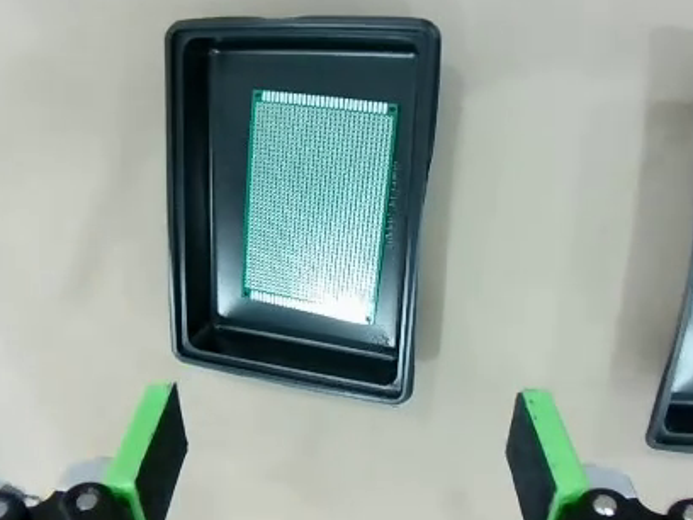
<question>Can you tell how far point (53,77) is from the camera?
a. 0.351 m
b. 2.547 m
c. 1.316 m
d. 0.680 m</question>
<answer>a. 0.351 m</answer>
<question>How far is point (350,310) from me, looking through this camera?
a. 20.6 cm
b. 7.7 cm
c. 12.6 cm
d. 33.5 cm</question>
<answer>d. 33.5 cm</answer>
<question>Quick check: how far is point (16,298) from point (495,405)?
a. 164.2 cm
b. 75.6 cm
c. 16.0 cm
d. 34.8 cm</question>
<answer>d. 34.8 cm</answer>
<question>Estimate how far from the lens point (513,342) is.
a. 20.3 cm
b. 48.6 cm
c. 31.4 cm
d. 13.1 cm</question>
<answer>c. 31.4 cm</answer>
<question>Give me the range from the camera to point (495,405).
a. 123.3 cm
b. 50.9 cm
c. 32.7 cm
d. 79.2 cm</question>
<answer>c. 32.7 cm</answer>
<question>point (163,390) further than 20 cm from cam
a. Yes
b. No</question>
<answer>b. No</answer>
